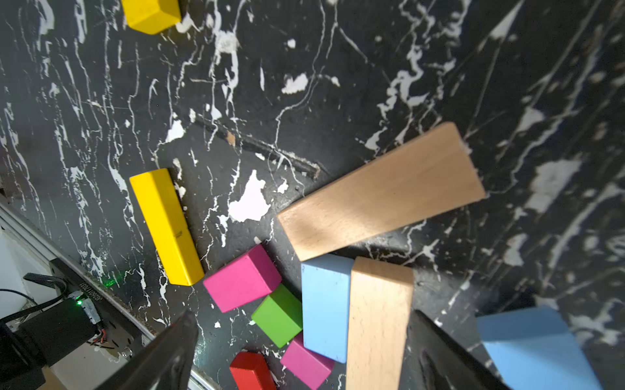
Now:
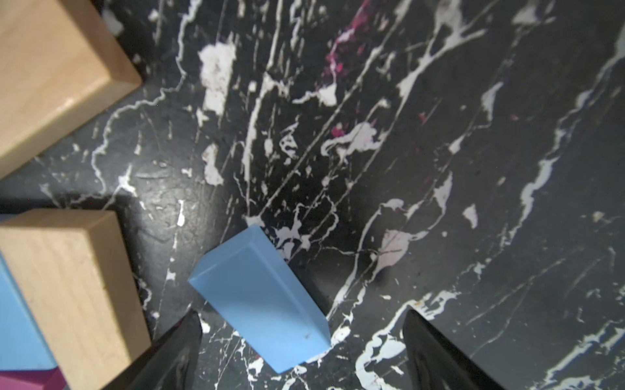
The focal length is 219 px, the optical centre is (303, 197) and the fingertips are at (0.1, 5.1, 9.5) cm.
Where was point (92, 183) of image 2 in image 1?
[403, 246]
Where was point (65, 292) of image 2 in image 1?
[378, 320]
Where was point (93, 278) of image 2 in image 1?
[403, 317]
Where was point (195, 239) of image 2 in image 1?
[473, 302]
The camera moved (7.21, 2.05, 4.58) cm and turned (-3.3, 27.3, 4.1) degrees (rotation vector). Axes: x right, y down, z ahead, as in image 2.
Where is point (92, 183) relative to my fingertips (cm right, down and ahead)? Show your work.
Match in image 1: (403, 246)
Lens distortion: small
Without the rotation = (403, 246) rotated by (3.3, -27.3, -4.1) degrees = (295, 226)
Disparity in x = 295 - 92 = 203 px
Pixels from centre = 295 - 303 = -8 px
Depth = (focal length × move right - pixels from centre × move ahead) / disparity = (219 × 7.21 - (-8) × 4.58) / 203 = (1578.99 - (-36.64)) / 203 = 1615.63 / 203 = 8.0 cm
Right of the camera = (x - centre x) × depth / focal length = (92 - 303) × 8.0 / 219 = -7.7 cm
Down from the camera = (y - centre y) × depth / focal length = (183 - 197) × 8.0 / 219 = -0.5 cm
Offset = (right, down, depth) - fingertips = (-7.7, -0.5, 8.0) - (0.1, 5.1, 9.5) = (-7.8, -5.6, -1.5) cm
Between the fingers? no
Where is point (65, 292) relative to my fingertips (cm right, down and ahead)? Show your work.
Match in image 1: (378, 320)
Lens distortion: small
Without the rotation = (378, 320) rotated by (3.3, -27.3, -4.1) degrees = (278, 297)
Disparity in x = 278 - 65 = 213 px
Pixels from centre = 278 - 303 = -25 px
Depth = (focal length × move right - pixels from centre × move ahead) / disparity = (219 × 7.21 - (-25) × 4.58) / 213 = (1578.99 - (-114.5)) / 213 = 1693.49 / 213 = 8.0 cm
Right of the camera ≈ -8.7 cm
Down from the camera ≈ 3.2 cm
Offset = (right, down, depth) - fingertips = (-8.7, 3.2, 8.0) - (0.1, 5.1, 9.5) = (-8.8, -1.9, -1.5) cm
Between the fingers? no
